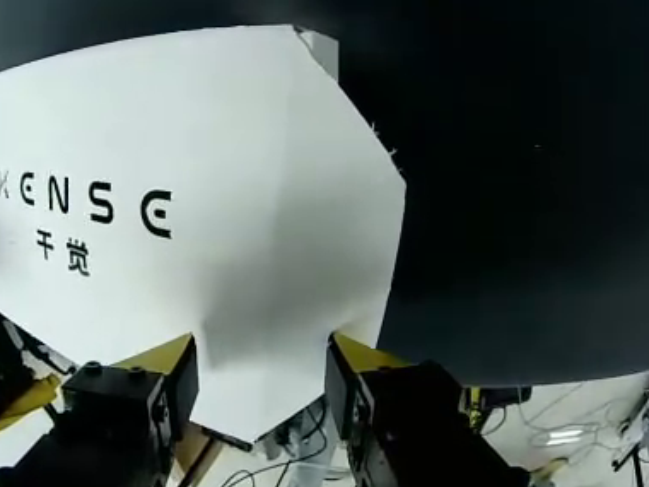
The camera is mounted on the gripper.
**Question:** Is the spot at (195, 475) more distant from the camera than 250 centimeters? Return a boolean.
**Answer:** false

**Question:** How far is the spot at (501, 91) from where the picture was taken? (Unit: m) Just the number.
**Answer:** 0.108

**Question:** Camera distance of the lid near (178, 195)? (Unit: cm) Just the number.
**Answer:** 10.3

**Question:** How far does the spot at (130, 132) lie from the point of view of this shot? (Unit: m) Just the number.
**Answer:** 0.101

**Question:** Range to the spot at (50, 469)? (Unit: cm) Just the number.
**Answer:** 4.2

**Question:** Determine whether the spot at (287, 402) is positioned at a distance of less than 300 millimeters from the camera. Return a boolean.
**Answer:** true

